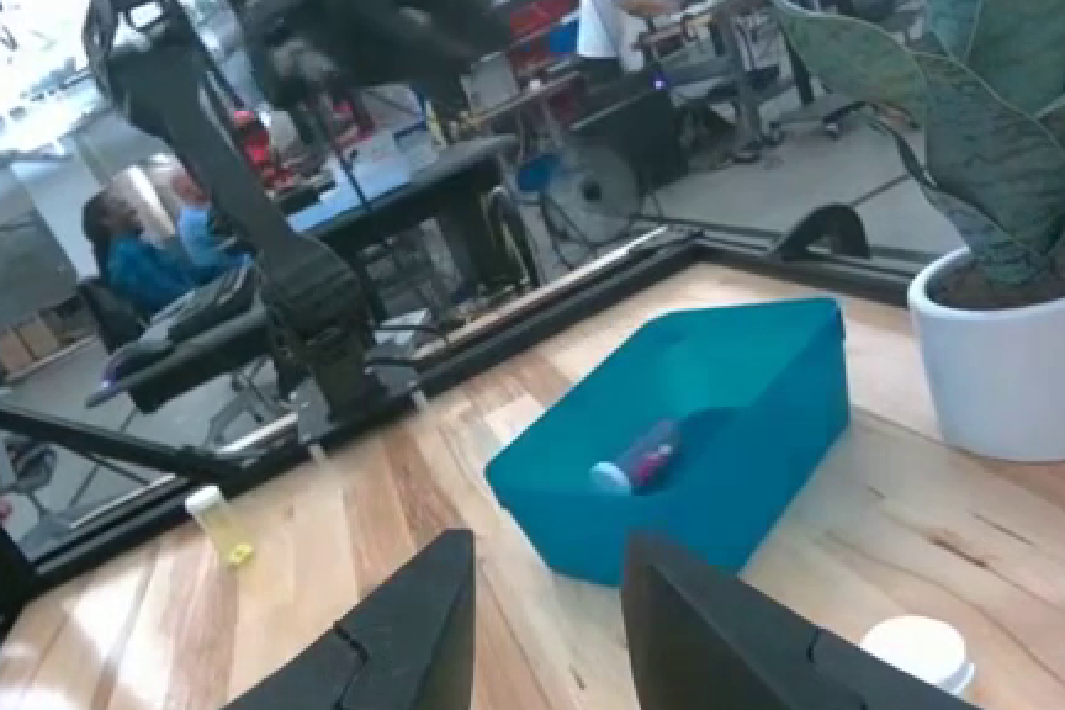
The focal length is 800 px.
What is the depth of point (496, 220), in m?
1.623
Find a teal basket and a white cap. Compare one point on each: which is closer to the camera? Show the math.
Teal basket: pixel (730, 371), depth: about 48.6 cm
White cap: pixel (910, 642), depth: about 22.6 cm
Comparison: 22.6 < 48.6
Answer: white cap
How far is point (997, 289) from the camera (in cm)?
34.7
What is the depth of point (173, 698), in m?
0.487
